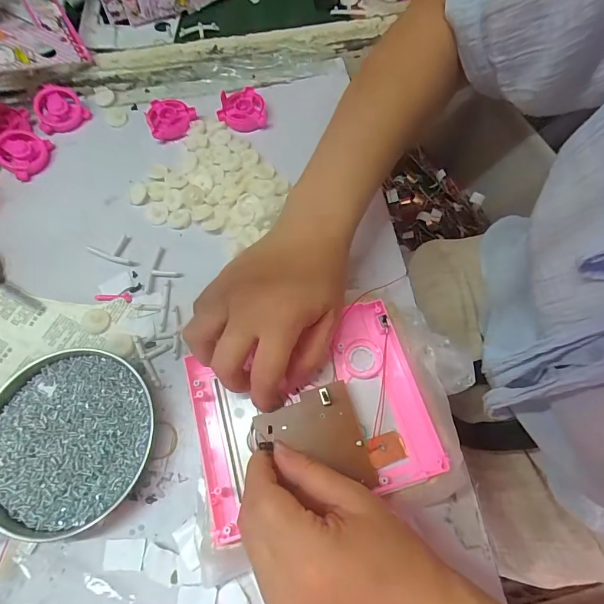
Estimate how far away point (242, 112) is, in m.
0.434
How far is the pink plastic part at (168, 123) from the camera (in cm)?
44.8
